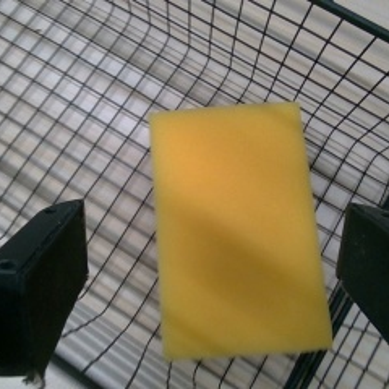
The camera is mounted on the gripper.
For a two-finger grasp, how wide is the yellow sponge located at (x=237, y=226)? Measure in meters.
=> 0.067 meters
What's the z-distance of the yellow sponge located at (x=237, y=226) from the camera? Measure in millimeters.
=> 150 millimeters
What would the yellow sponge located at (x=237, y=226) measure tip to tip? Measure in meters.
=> 0.107 meters
